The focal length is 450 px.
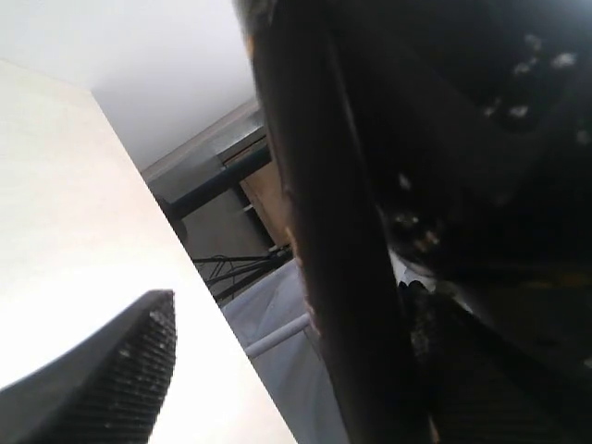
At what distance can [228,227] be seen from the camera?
10.539ft

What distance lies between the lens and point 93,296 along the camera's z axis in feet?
1.64

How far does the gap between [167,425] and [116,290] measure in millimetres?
161

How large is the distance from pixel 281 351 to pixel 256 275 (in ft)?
1.36

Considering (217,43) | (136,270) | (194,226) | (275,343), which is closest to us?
(136,270)

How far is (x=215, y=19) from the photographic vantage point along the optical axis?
84.9 cm

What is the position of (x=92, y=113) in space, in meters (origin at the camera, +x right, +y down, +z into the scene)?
(-0.333, -0.145, 0.757)

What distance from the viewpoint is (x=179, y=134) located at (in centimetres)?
127.1

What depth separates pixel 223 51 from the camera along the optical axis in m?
0.97

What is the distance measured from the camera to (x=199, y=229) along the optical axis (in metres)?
2.85

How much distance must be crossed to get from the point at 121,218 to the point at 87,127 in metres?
0.17

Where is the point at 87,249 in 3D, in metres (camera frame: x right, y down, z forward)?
(-0.241, 0.056, 0.536)

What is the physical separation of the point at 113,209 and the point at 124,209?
3.1cm

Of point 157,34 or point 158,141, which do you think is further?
point 158,141

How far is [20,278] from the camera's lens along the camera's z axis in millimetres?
422

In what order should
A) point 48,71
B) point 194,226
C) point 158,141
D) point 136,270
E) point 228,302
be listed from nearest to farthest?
point 136,270
point 48,71
point 158,141
point 228,302
point 194,226

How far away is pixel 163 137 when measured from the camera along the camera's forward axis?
121.6cm

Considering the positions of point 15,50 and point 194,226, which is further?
point 194,226

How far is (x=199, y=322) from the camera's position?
0.68 meters

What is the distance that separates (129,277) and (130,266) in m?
0.02

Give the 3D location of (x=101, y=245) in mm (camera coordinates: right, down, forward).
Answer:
(-238, 54, 566)

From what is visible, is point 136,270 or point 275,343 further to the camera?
point 275,343

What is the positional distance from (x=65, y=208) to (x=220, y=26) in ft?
1.64
